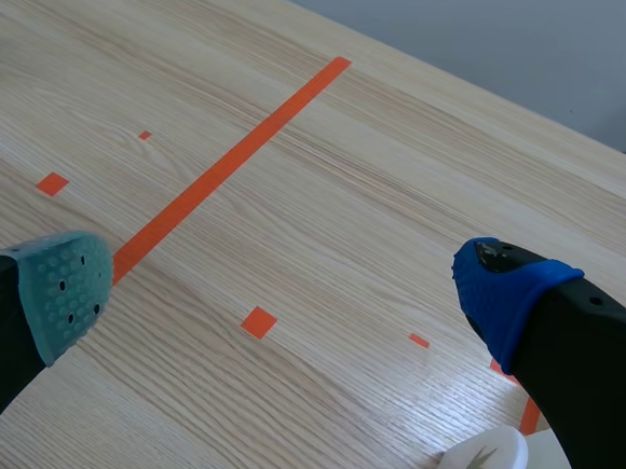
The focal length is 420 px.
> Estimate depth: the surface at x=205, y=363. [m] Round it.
The depth is 0.29 m.
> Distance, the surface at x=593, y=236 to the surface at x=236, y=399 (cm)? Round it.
Somewhere around 35 cm.
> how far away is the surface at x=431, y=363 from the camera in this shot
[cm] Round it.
The camera is 31 cm from the surface at x=431, y=363.
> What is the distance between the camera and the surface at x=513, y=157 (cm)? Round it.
Approximately 44 cm.
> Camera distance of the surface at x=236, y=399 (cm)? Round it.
Depth: 28 cm.
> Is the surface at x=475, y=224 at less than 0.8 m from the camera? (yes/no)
Yes.
